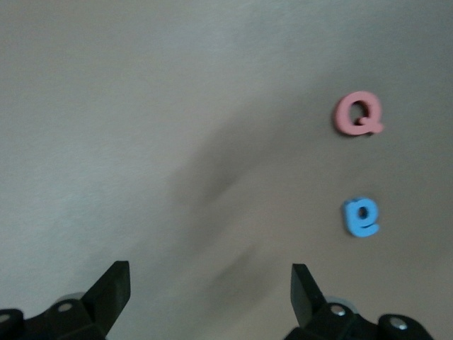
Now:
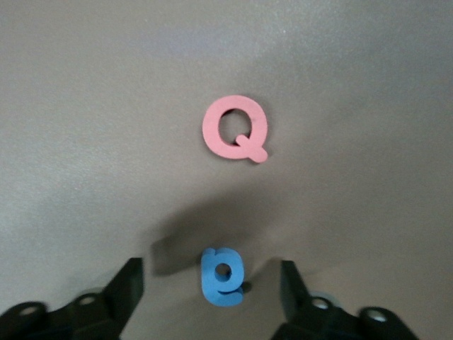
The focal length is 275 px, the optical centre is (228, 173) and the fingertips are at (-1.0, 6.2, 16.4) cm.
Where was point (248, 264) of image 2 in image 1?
[380, 203]
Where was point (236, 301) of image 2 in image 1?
[374, 230]
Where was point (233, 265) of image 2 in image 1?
[369, 206]
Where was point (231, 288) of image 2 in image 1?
[369, 223]
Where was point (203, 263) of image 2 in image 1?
[346, 210]
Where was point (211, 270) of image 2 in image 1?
[353, 213]
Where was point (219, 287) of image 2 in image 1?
[361, 223]
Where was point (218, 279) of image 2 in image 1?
[359, 218]
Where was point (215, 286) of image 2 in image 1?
[358, 223]
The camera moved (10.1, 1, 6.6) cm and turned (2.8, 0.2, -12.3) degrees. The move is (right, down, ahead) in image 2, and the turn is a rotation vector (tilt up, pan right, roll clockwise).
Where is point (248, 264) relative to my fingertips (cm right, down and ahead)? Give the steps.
In image 1: (380, 203)
Lens distortion: small
With the camera's turn undone = (380, 203) rotated by (-2.8, -0.2, 12.3) degrees = (369, 248)
Shift in x = 369 - 248 = 121 px
Pixels from centre = 369 - 228 = 141 px
Depth = (focal length * move right - pixels from centre * move ahead) / shift = (275 * 10.1 - 141 * 6.6) / 121 = (2777.5 - 930.6) / 121 = 1846.9 / 121 = 15.3 cm
Right of the camera = (x - centre x) * depth / focal length = (248 - 228) * 15.3 / 275 = 1.1 cm
Down from the camera = (y - centre y) * depth / focal length = (264 - 173) * 15.3 / 275 = 5.1 cm
From the fingertips = (right, down, depth) - fingertips = (1.1, 5.1, 15.3) - (-1.0, 6.2, 16.4) = (2.1, -1.1, -1.1) cm
If I closed now, would that point be between the fingertips? maybe
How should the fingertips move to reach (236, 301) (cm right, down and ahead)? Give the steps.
In image 1: (374, 230)
Lens distortion: small
With the camera's turn undone = (374, 230) rotated by (-2.8, -0.2, 12.3) degrees = (358, 274)
Shift in x = 358 - 236 = 122 px
Pixels from centre = 358 - 228 = 130 px
Depth = (focal length * move right - pixels from centre * move ahead) / shift = (275 * 10.1 - 130 * 6.6) / 122 = (2777.5 - 858) / 122 = 1919.5 / 122 = 15.7 cm
Right of the camera = (x - centre x) * depth / focal length = (236 - 228) * 15.7 / 275 = 0.5 cm
Down from the camera = (y - centre y) * depth / focal length = (301 - 173) * 15.7 / 275 = 7.3 cm
From the fingertips = (right, down, depth) - fingertips = (0.5, 7.3, 15.7) - (-1.0, 6.2, 16.4) = (1.5, 1.1, -0.7) cm
If I closed now, would that point be between the fingertips? maybe
